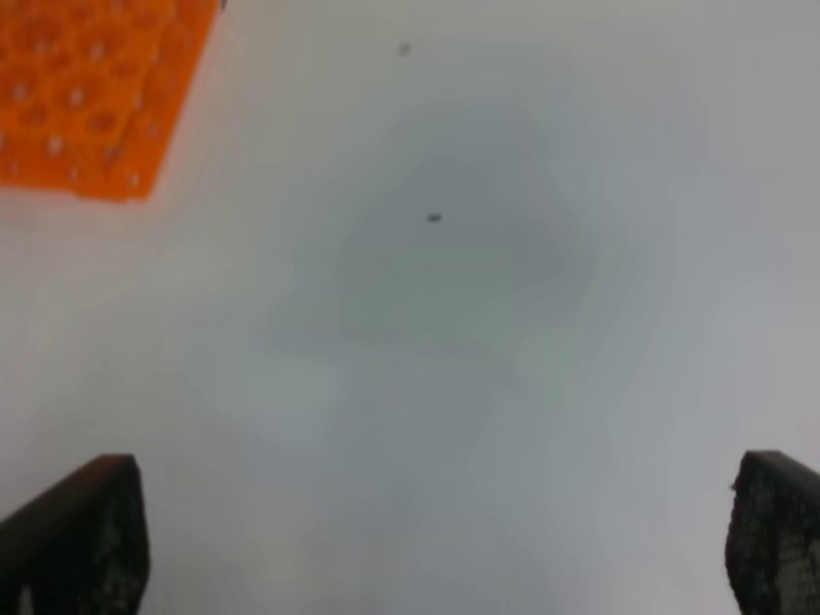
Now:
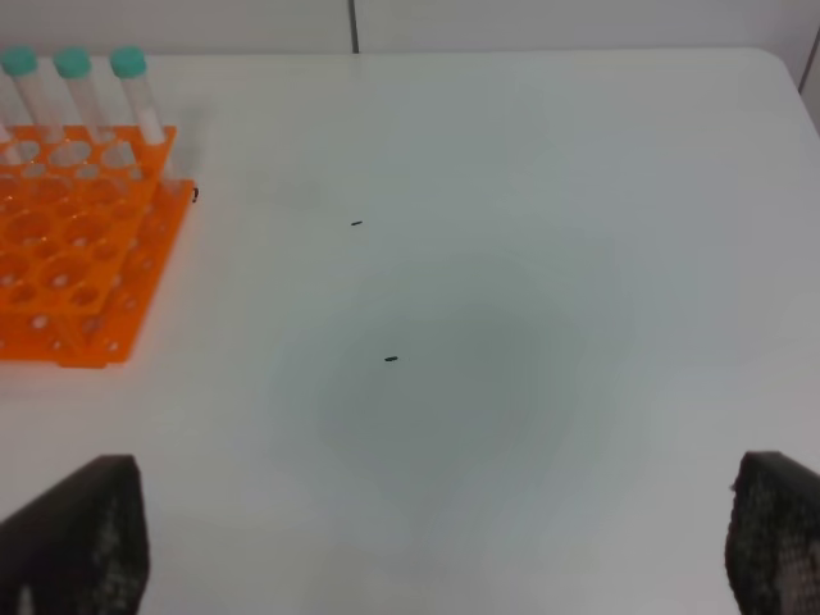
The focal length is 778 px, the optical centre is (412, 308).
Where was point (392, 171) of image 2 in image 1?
out of view
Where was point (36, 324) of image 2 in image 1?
[52, 146]
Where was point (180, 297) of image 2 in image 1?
[207, 125]
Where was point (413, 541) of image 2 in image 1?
[450, 415]
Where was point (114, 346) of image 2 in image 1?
[135, 179]
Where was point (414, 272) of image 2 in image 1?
[469, 113]
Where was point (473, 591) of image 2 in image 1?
[510, 472]
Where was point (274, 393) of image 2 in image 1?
[309, 244]
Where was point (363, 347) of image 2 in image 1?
[407, 199]
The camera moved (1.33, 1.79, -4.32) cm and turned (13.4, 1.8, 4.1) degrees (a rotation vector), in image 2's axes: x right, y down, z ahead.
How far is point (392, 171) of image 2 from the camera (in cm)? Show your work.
Match in image 1: out of view, so can't triangulate
Estimated depth ≈ 58.7 cm
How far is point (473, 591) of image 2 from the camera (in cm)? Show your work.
Match in image 1: (510, 472)
Lens distortion: small
With the camera's turn undone = (510, 472) rotated by (-13.4, -1.8, -4.1) degrees = (511, 667)
Shift in y = 667 − 591 = 76 px
Pixels from centre = 667 − 308 = 359 px
Depth = (focal length × move down − pixels from centre × move ahead) / shift = (778 × 1.79 − 359 × (-4.32)) / 76 = (1392.62 − (-1550.88)) / 76 = 2943.5 / 76 = 38.7 cm
